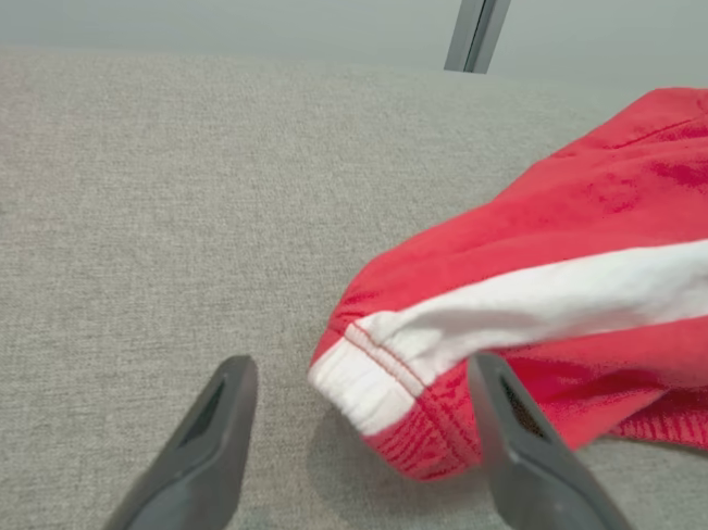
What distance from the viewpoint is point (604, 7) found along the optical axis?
719 millimetres

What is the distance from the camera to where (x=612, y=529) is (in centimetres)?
6.3

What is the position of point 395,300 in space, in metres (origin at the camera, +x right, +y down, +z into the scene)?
(0.010, 0.009, 0.131)

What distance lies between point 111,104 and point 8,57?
86 mm

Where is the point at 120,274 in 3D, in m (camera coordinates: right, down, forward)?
(-0.084, 0.004, 0.196)

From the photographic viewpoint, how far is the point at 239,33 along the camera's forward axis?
655 millimetres

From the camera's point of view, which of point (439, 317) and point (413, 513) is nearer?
point (439, 317)

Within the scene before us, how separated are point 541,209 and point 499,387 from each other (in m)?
0.118

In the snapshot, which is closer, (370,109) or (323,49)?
(370,109)

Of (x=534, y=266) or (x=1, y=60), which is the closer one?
(x=534, y=266)

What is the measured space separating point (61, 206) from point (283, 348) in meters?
0.112

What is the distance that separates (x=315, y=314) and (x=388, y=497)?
0.071 metres

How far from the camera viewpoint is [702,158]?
0.211m

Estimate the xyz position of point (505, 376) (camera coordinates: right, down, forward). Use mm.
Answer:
(27, 20, 93)

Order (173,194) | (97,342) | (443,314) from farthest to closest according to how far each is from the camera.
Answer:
(173,194)
(97,342)
(443,314)

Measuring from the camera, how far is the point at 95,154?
0.251 metres

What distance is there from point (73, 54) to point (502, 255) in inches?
12.05

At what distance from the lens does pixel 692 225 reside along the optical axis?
0.191m

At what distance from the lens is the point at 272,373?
0.173 m

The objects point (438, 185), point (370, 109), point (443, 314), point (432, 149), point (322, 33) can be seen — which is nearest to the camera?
point (443, 314)

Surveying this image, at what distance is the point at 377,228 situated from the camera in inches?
9.31

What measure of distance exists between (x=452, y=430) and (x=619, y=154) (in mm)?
169

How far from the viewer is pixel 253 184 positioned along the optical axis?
0.815 feet
